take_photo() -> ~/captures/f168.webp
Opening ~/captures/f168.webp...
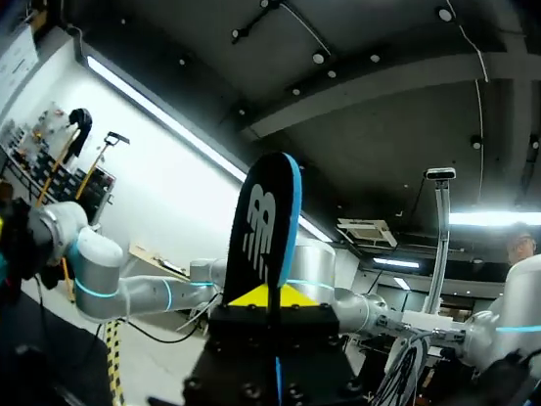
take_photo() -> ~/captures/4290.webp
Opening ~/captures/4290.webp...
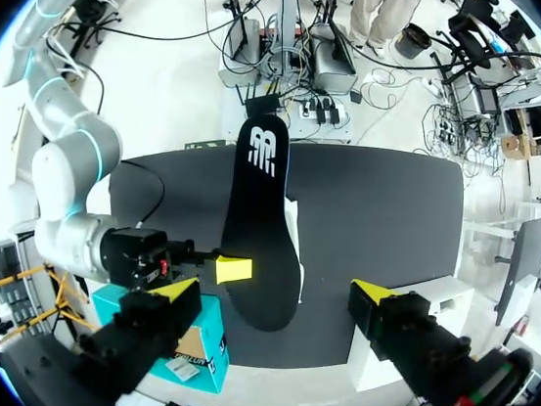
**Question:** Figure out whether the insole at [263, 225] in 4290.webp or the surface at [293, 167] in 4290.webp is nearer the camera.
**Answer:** the insole at [263, 225] in 4290.webp

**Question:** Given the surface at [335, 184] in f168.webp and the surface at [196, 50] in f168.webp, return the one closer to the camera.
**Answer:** the surface at [196, 50] in f168.webp

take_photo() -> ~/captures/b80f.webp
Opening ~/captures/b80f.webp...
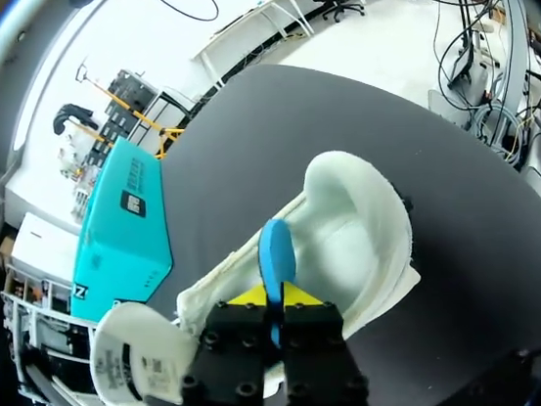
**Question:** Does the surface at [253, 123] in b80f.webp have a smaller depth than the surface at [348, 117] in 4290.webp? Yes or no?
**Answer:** yes

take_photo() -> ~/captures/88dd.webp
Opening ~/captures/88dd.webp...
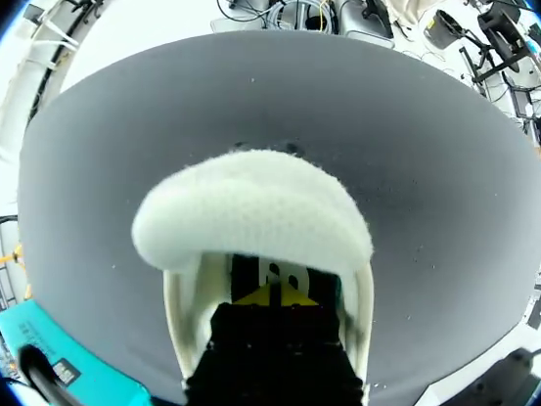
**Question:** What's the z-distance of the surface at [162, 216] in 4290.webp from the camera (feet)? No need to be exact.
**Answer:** 2 feet

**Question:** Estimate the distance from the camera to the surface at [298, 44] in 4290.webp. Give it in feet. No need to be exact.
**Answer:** 3 feet

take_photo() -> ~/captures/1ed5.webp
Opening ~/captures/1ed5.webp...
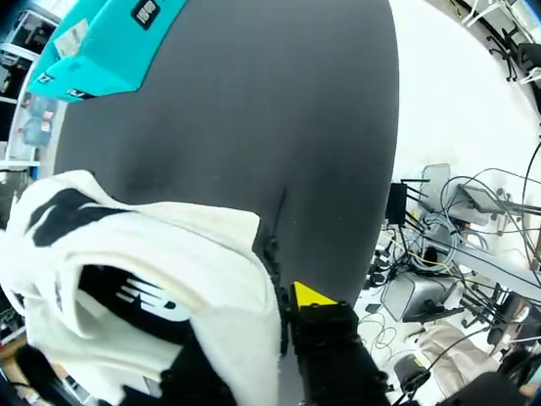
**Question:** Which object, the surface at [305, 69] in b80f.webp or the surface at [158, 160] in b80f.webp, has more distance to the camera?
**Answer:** the surface at [158, 160] in b80f.webp

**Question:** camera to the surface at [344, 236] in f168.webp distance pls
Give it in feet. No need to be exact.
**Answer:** 14 feet

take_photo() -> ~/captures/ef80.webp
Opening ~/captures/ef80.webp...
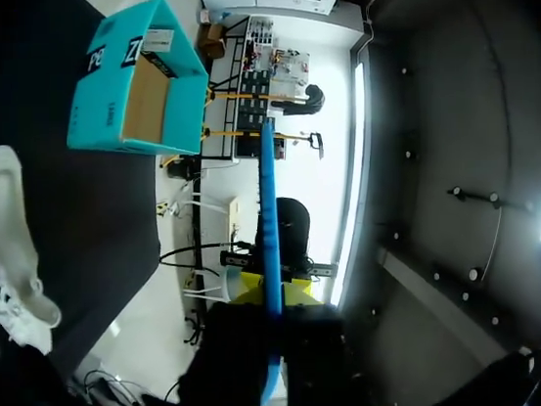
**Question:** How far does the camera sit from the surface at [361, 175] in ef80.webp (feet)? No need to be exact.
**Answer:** 9 feet

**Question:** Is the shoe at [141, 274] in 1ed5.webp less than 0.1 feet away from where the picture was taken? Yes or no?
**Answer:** no

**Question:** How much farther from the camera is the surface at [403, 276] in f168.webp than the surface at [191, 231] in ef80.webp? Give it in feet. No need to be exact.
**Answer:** 6 feet

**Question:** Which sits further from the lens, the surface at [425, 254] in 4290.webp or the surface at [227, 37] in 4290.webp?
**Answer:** the surface at [227, 37] in 4290.webp

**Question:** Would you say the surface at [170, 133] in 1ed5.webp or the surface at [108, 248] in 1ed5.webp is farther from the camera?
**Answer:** the surface at [170, 133] in 1ed5.webp

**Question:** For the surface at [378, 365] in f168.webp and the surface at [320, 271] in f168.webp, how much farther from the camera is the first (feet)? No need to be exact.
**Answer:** 1 foot

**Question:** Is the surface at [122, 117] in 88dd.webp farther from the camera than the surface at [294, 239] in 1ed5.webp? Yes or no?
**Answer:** no

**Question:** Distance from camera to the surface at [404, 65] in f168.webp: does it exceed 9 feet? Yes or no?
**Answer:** no

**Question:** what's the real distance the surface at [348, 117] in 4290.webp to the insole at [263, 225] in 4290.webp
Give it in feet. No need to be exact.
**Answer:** 4 feet

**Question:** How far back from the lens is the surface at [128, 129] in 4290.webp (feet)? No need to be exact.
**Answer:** 4 feet

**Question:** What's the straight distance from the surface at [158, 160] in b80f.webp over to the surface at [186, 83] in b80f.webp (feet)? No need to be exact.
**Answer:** 8 feet

